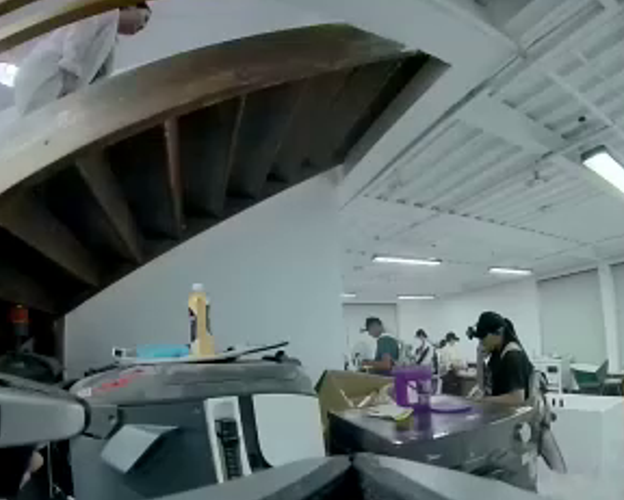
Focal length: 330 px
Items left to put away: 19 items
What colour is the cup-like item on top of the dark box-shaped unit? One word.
Purple
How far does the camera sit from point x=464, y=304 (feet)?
approx. 18.8 ft
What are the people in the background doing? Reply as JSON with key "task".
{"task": "working at tables or counters"}
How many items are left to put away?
There are 19 items left to put away.
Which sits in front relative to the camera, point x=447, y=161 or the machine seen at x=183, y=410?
the machine seen at x=183, y=410
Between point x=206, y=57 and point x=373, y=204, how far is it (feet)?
approx. 8.9 ft
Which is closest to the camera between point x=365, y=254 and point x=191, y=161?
point x=191, y=161
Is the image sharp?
No, the image is somewhat blurry and low in detail.
